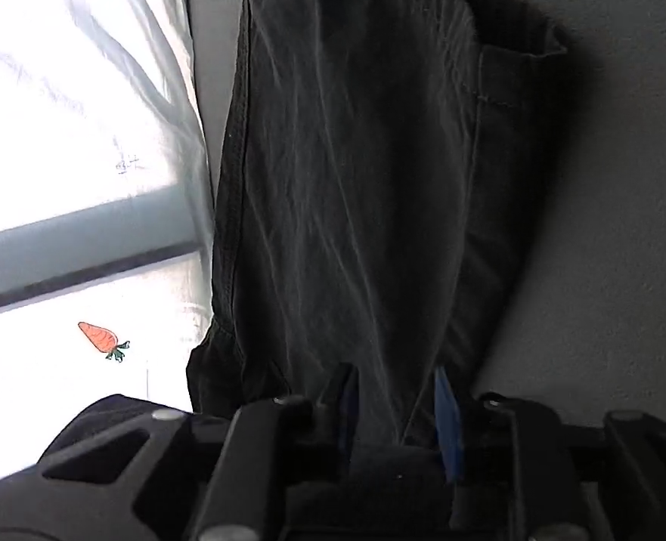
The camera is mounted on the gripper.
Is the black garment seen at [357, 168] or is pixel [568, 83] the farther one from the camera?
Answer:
The black garment seen at [357, 168].
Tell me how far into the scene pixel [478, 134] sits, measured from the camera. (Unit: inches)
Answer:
6.0 in.
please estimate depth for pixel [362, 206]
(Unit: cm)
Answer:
24.1 cm.
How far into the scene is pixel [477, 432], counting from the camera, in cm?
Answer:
9.3 cm.
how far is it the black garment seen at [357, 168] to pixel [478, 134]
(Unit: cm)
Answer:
9.0 cm.
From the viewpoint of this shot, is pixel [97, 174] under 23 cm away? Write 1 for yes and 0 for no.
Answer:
0
